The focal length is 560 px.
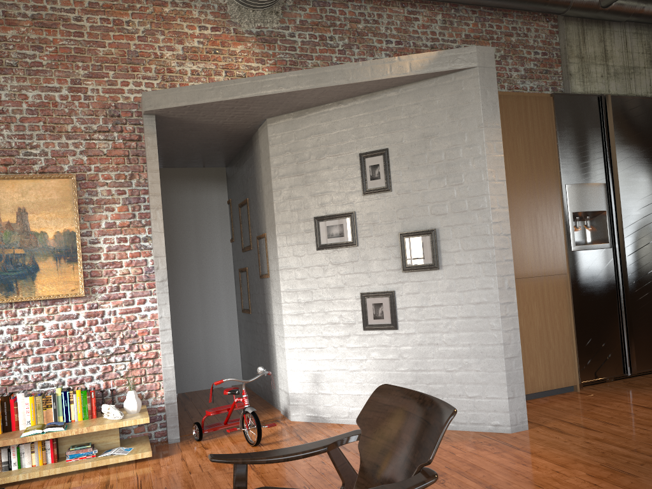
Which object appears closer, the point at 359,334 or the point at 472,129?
the point at 472,129

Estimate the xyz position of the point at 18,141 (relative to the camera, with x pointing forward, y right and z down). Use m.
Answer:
(4.84, -2.63, -1.04)

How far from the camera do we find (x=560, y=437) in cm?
428

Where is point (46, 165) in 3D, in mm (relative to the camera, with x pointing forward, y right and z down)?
(4890, -2419, -839)

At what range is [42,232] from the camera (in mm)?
4834

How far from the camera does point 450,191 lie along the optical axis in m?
4.68

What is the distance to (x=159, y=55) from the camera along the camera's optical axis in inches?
208

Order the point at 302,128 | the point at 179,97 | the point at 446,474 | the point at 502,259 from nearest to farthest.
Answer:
the point at 446,474
the point at 502,259
the point at 179,97
the point at 302,128

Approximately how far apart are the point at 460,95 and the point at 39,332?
13.3ft

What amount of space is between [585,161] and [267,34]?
3.50 m

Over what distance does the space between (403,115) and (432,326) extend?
1.82 metres

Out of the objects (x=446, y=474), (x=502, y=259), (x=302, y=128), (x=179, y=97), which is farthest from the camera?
(x=302, y=128)

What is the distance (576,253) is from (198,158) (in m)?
4.49

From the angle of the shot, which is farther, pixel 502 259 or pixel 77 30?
pixel 77 30

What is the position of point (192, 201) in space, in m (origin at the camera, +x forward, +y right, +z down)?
(7.53, -1.78, -0.82)

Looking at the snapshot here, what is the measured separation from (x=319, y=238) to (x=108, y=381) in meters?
2.28

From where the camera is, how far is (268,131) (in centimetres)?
551

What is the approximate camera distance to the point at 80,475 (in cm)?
434

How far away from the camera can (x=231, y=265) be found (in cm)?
766

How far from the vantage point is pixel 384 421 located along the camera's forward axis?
2.73 m

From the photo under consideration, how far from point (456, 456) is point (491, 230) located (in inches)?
69.5

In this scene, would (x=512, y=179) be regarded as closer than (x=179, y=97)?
No

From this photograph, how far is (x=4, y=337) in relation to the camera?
473 cm
